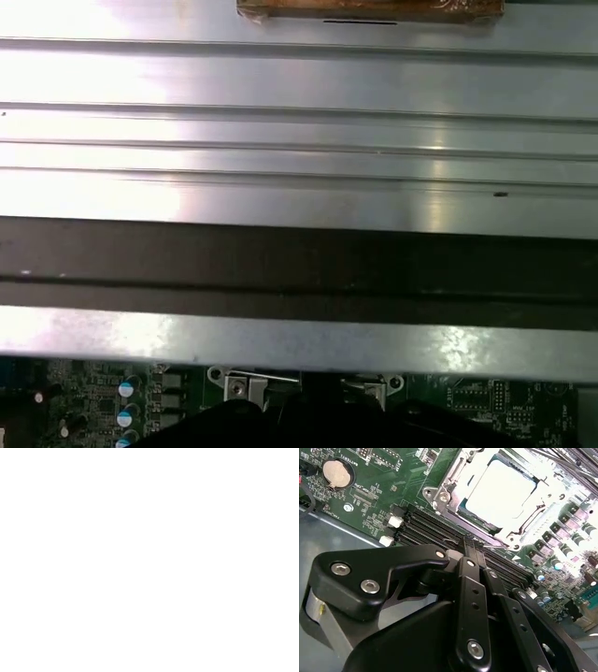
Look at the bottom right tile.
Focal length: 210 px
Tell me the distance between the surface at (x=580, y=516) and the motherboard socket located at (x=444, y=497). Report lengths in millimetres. 115 mm
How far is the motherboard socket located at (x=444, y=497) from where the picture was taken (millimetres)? 166 mm
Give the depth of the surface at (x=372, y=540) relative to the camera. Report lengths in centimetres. 19.1 cm
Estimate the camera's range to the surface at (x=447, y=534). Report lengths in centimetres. 18.8 cm
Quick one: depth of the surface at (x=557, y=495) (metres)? 0.165 m
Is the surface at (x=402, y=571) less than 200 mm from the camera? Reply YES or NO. YES
